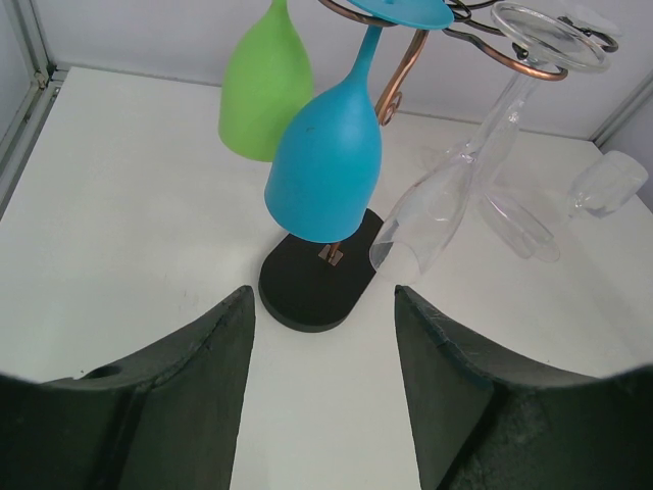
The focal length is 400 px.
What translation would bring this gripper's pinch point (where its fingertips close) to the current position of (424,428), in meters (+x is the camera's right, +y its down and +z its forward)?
(0.027, 0.029, -0.045)

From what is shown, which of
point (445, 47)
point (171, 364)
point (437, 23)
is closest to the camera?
point (171, 364)

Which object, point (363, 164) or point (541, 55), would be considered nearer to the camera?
point (541, 55)

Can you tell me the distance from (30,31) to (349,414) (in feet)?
2.362

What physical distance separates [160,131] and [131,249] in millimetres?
224

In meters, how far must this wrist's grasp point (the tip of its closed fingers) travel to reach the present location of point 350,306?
0.325

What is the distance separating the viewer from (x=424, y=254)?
0.330 metres

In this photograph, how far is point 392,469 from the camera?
38.5cm

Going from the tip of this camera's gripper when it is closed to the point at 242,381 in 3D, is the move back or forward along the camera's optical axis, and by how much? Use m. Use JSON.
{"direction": "back", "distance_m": 0.023}

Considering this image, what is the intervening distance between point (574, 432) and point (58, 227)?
534mm

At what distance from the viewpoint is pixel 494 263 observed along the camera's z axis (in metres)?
0.600

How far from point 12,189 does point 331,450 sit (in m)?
0.484

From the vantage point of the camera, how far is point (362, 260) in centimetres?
51.7

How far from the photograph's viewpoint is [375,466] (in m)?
0.383

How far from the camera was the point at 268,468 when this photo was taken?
0.359 meters

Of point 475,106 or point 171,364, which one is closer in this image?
point 171,364

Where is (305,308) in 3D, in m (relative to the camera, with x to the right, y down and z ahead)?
(-0.027, 0.071, 0.451)

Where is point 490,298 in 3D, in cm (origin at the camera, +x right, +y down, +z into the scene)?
(22.5, 7.4, 55.4)

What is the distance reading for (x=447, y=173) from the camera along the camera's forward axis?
0.289 m

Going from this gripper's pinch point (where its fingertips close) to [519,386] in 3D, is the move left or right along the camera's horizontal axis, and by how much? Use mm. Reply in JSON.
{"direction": "right", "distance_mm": 28}

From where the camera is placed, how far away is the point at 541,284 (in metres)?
0.598

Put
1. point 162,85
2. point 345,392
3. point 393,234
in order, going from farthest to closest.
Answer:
point 162,85
point 345,392
point 393,234

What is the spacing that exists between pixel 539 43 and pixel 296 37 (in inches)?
6.98

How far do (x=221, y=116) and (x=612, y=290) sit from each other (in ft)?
2.123

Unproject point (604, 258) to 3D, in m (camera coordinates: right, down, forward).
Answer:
(0.473, 0.022, 0.676)

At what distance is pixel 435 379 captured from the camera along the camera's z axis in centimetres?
9.3

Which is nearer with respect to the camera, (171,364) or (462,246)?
(171,364)
